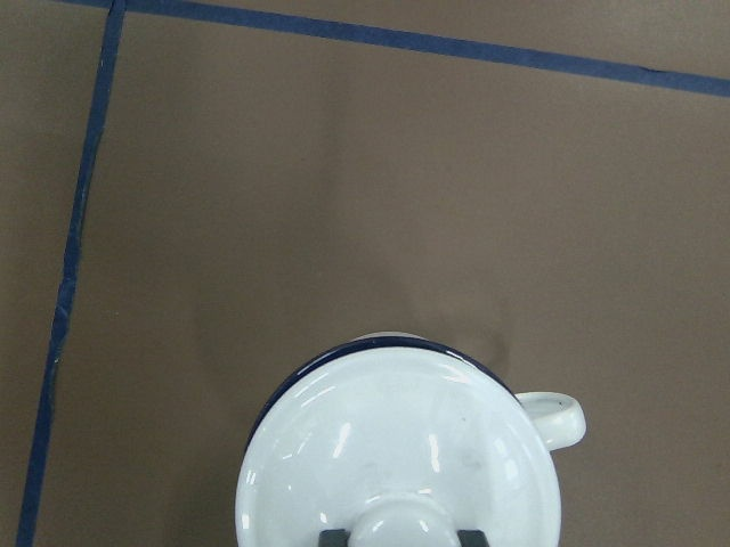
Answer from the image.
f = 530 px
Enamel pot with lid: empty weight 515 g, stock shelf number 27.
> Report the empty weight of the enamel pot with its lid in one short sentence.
The enamel pot with its lid weighs 515 g when empty.
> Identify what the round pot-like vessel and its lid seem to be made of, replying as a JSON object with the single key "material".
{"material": "enamelled metal"}
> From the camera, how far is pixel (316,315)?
29.2 centimeters.
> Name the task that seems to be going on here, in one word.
Covering
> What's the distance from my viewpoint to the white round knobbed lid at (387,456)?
16.0 centimeters.
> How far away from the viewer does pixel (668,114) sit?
28.5 centimeters.
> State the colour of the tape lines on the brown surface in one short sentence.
The tape lines are dark blue.
